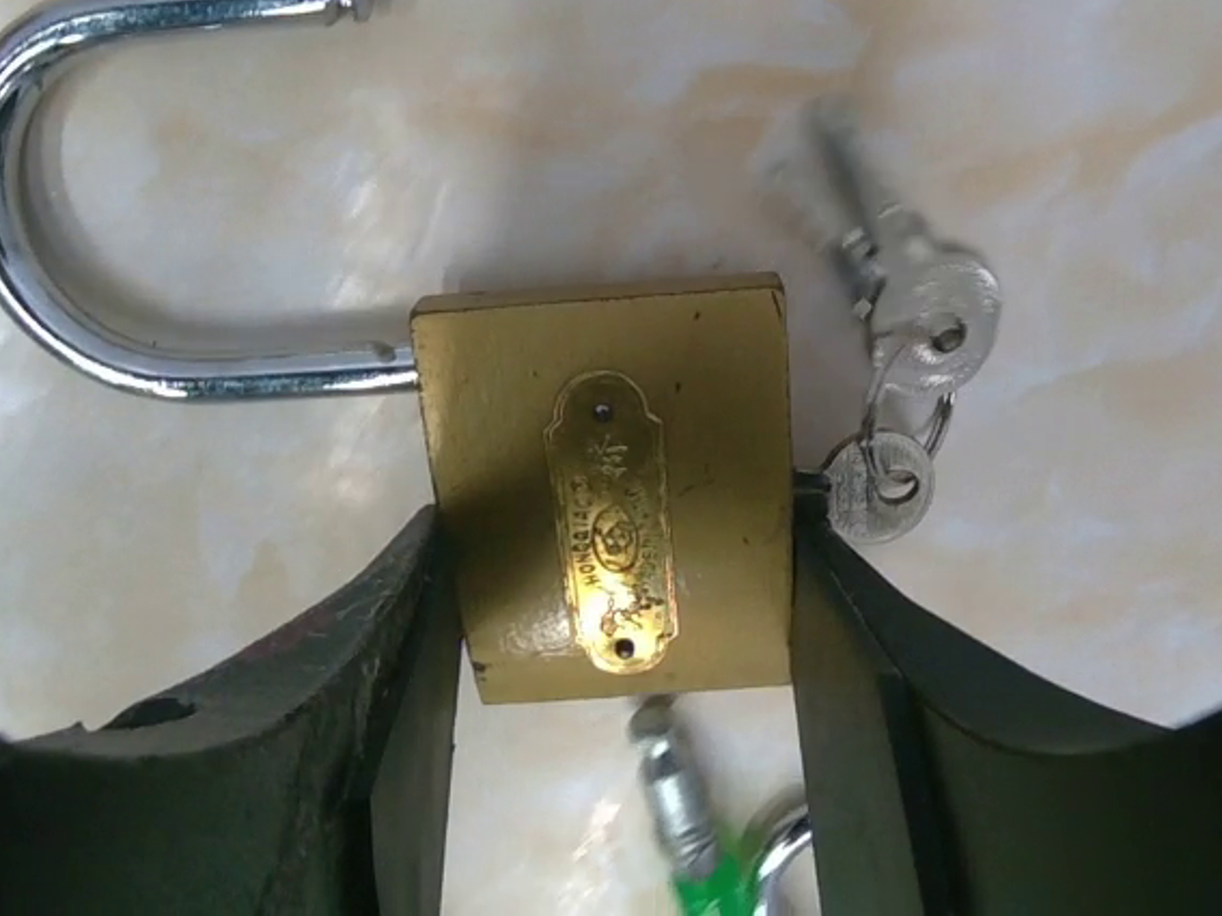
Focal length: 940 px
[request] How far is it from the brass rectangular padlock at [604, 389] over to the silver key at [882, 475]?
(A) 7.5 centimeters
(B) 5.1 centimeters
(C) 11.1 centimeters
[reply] (B) 5.1 centimeters
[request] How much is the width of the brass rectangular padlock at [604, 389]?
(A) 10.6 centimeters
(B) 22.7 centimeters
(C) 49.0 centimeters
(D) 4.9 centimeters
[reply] (D) 4.9 centimeters
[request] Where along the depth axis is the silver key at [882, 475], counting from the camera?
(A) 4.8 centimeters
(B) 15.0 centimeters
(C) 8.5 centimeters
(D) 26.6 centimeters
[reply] (B) 15.0 centimeters
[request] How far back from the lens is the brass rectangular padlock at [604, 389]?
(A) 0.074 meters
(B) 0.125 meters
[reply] (B) 0.125 meters
